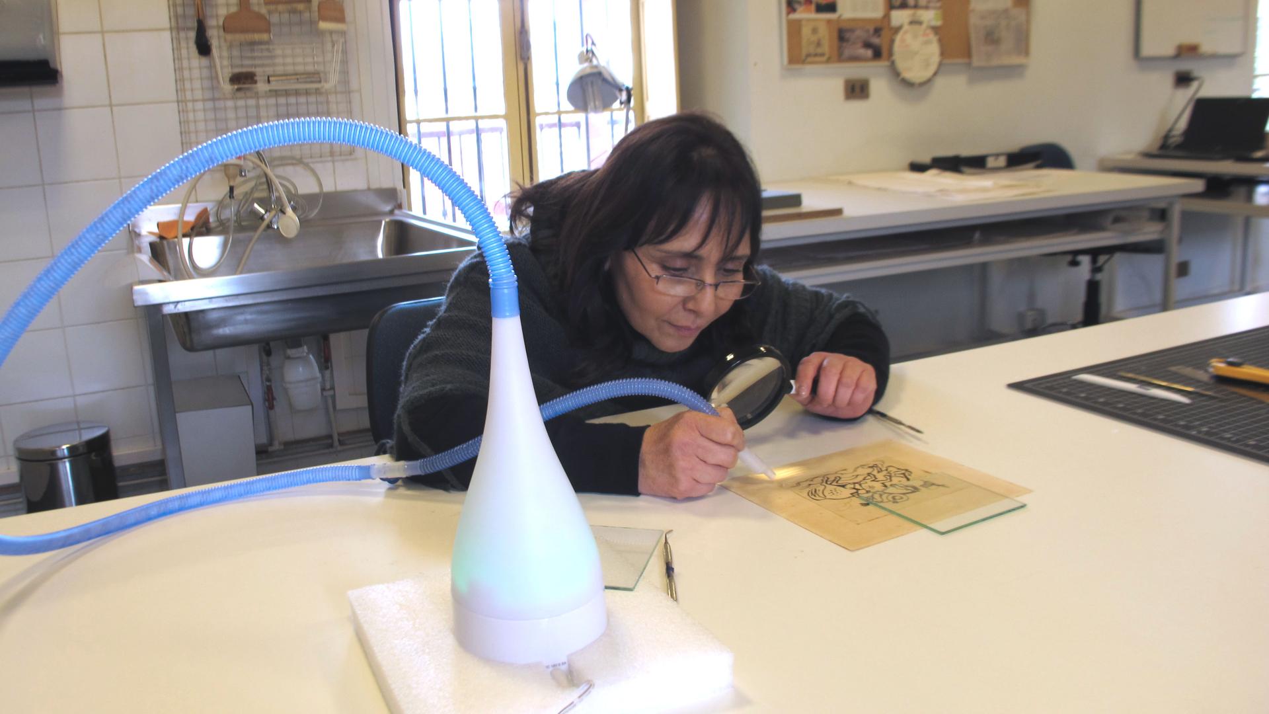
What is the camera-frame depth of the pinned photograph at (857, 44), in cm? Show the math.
Edge pixels: (837, 44), (883, 44)
Actual span across the line of sight ≈ 15.6 cm
Span in the image = 883 − 837 = 46 px
Focal length ≈ 980 px
Distance from the camera = focal length × actual span ÷ span in the image = 980 × 15.6 ÷ 46 = 332.3 cm
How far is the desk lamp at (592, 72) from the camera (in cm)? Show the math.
Edge pixels: (590, 34), (590, 113)
Actual span across the line of sight ≈ 20.9 cm
Span in the image = 113 − 34 = 79 px
Distance from the camera = focal length × actual span ÷ span in the image = 980 × 20.9 ÷ 79 = 259.3 cm
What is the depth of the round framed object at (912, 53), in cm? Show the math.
Edge pixels: (915, 19), (915, 86)
Actual span across the line of sight ≈ 23.7 cm
Span in the image = 86 − 19 = 67 px
Distance from the camera = focal length × actual span ÷ span in the image = 980 × 23.7 ÷ 67 = 346.7 cm
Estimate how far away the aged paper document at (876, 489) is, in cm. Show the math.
Edge pixels: (726, 482), (1029, 491)
Actual span across the line of sight ≈ 29.4 cm
Span in the image = √((1029 − 726)² + (491 − 482)²) = 303 px
Distance from the camera = focal length × actual span ÷ span in the image = 980 × 29.4 ÷ 303 = 95.1 cm
